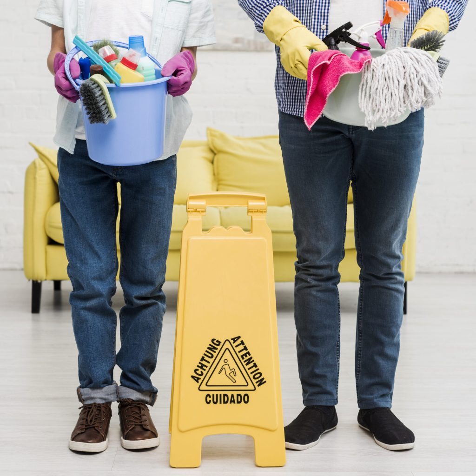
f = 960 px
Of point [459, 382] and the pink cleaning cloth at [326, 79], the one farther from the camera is point [459, 382].
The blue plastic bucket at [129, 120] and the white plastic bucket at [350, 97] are 0.6 meters apart.
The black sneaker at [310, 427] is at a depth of 2.8 meters.
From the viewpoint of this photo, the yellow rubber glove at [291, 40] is 2.5 meters away.
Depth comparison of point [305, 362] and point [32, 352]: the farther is point [32, 352].
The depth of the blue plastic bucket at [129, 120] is 2.5 meters.
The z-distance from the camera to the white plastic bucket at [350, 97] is 2.5 meters.
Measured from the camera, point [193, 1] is 2.8 meters away.
